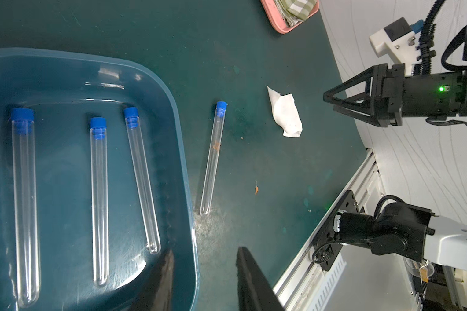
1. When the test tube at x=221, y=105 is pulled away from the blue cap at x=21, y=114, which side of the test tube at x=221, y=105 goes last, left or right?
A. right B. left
B
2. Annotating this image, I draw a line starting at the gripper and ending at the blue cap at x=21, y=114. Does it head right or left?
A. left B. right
A
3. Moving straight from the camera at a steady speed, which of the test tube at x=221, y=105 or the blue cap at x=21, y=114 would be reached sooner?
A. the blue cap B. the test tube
A
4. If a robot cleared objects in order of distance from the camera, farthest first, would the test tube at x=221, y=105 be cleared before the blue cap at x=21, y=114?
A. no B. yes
B
